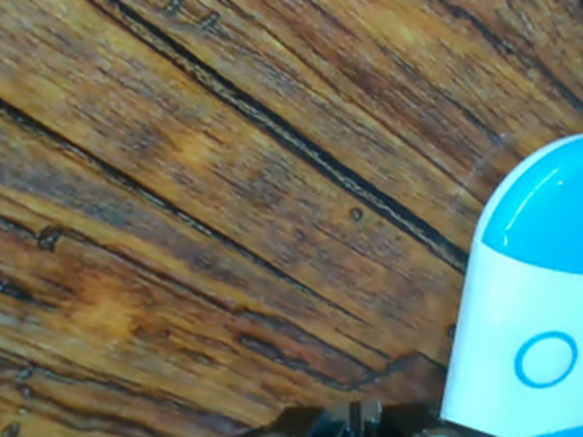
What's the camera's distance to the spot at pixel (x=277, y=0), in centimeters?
28.4 cm.
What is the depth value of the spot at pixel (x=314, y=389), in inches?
14.1 in.
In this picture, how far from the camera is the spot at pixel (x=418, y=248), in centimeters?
34.5 cm.
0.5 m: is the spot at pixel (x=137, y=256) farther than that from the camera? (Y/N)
N.
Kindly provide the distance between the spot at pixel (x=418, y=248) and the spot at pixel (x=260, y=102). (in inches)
3.7 in.
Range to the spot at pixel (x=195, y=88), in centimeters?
28.8 cm.
